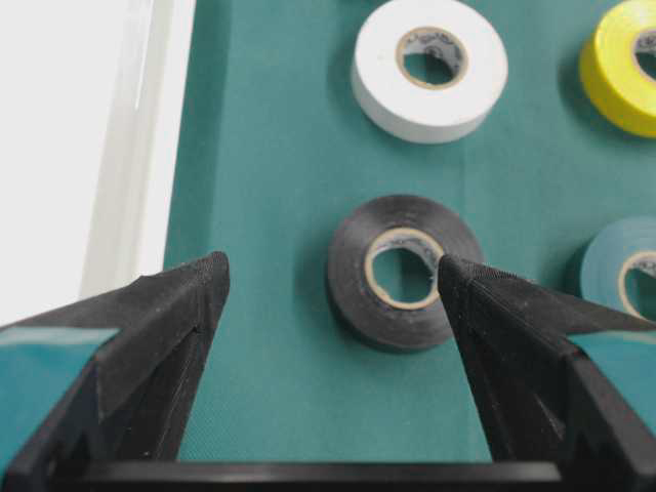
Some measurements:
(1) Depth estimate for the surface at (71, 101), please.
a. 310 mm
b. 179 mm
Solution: a.
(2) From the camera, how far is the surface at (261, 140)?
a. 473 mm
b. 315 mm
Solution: b.
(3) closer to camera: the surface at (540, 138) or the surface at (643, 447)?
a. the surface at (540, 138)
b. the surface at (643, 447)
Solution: b.
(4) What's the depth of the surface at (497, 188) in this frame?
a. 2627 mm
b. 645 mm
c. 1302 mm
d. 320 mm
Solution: d.
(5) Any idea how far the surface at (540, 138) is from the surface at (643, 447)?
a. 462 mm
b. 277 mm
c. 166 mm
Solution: b.
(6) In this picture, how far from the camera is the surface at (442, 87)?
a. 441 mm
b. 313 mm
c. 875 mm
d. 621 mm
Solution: b.
